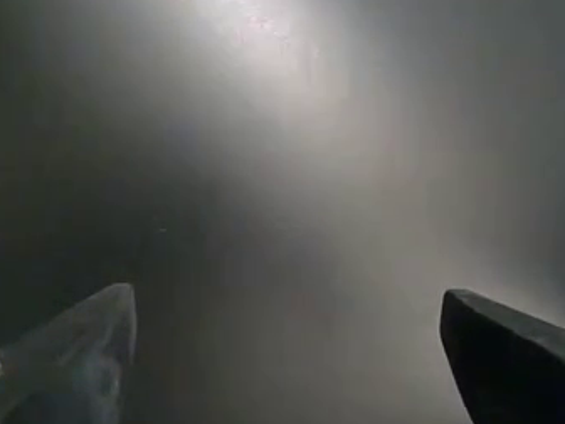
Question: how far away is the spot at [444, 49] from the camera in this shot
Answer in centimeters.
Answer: 20.2 centimeters.

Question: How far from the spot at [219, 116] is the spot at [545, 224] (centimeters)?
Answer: 12.9 centimeters.

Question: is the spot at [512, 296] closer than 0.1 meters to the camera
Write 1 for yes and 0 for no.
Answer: 0

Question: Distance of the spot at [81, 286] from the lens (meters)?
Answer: 0.182 meters.

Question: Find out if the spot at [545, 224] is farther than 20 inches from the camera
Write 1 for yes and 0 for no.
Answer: 0

